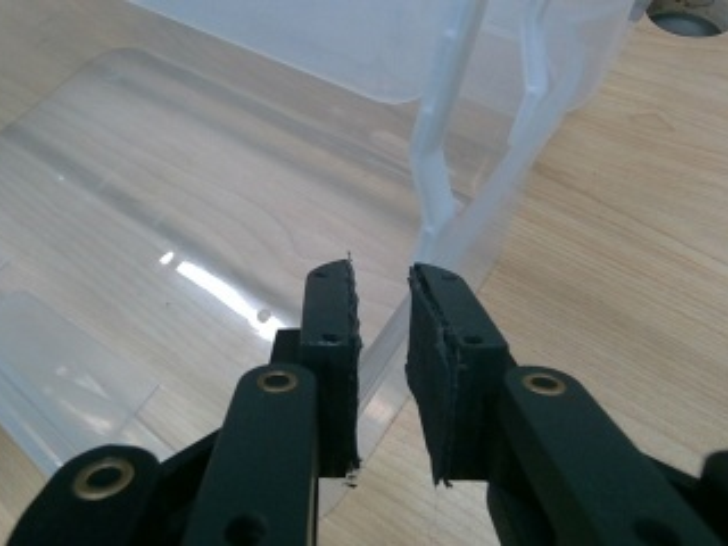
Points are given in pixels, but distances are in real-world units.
How far from point x=249, y=160 is point x=258, y=406? Answer: Roughly 231 millimeters.
Give the range difference of point x=226, y=396 relative to point x=258, y=406. Answer: About 144 millimeters further away.
How much is the distance from point x=271, y=199 to point x=633, y=490? Answer: The distance is about 231 millimeters.
Point x=10, y=472 — depth? Answer: I'd say 200 millimeters.
Find the depth of point x=249, y=160. Answer: I'd say 277 millimeters.
